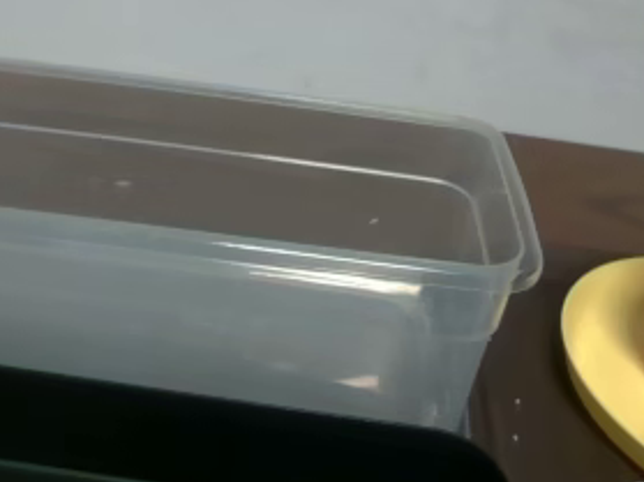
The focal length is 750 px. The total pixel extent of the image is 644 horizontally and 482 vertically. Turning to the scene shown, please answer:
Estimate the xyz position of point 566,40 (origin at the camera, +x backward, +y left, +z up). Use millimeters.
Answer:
(-566, -187, 153)

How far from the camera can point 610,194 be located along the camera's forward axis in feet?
1.764

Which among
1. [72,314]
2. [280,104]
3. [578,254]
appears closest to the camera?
[72,314]

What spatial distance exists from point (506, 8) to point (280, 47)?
0.177 m

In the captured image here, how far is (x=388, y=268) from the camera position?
0.806 ft

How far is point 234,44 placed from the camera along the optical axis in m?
0.600

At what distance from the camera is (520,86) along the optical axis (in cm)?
59.0

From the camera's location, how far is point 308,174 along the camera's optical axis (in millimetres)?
372

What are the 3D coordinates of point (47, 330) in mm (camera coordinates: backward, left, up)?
(-280, 102, -33)

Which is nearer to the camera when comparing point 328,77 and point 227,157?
point 227,157

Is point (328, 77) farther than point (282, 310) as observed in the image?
Yes

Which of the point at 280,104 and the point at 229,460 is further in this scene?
the point at 280,104

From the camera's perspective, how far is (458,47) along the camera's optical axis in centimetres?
57.9

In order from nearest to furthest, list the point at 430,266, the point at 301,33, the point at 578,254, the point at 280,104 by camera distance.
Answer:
the point at 430,266 → the point at 280,104 → the point at 578,254 → the point at 301,33

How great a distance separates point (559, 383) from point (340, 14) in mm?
342

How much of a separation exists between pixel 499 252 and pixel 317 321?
0.075 metres

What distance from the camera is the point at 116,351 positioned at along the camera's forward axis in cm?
28.1

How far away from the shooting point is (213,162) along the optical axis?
37.5 cm

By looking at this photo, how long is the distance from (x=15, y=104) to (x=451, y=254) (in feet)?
0.746

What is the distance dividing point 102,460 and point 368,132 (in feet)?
0.608

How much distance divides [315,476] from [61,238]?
125 millimetres

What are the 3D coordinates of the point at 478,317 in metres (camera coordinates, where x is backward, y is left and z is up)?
(-0.259, -0.054, -0.026)

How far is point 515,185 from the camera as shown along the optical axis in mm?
299
